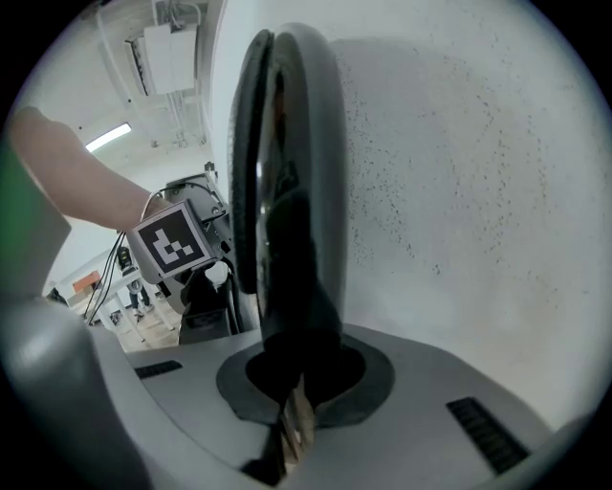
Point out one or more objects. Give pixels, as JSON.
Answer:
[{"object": "backrest", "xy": [286, 190]}]

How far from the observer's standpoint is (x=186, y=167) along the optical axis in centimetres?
225.6

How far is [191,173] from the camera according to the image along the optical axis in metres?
2.33

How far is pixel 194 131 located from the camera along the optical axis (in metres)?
1.90

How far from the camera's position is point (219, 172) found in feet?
5.35

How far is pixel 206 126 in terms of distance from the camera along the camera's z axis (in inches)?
75.67
